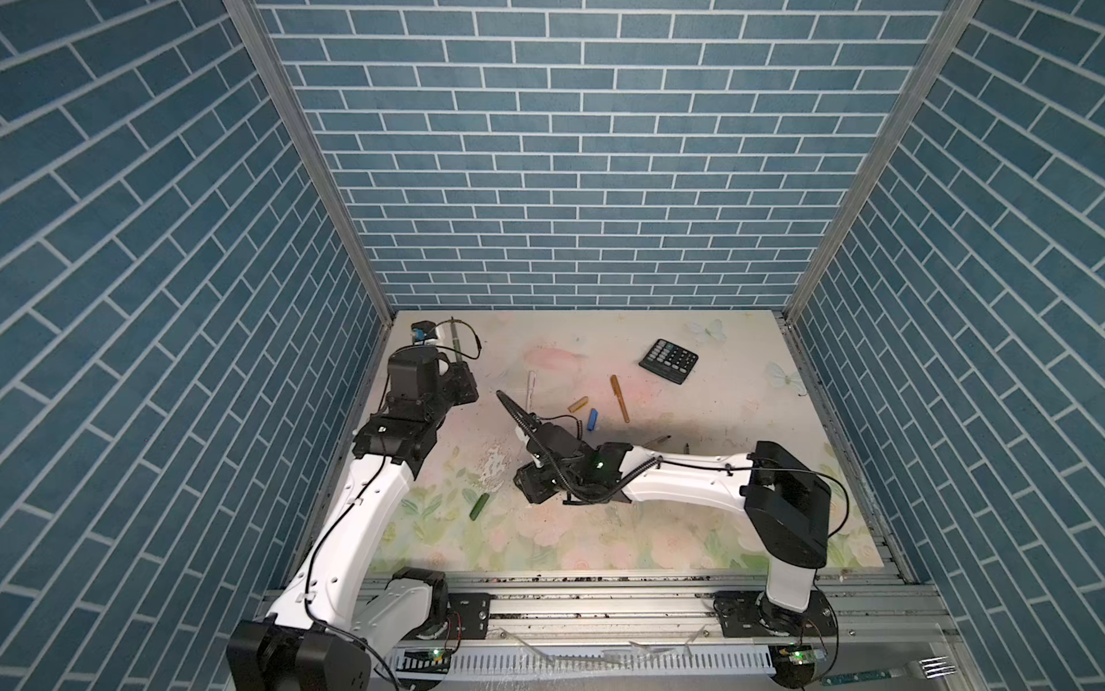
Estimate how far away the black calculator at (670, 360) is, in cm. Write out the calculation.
Real span ≈ 11.6 cm
Opposite edges: (649, 350), (690, 370)
Span in the image = sqrt((690 - 649)^2 + (370 - 350)^2) = 46 px
Focal length ≈ 420 px
Depth = focal length * real span / span in the image = 420 * 11.6 / 46 = 105.9 cm
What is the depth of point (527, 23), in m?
0.735
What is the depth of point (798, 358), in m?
1.188
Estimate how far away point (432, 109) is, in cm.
84.1
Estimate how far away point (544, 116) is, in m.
0.853
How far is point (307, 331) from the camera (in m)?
0.903
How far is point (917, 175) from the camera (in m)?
0.823
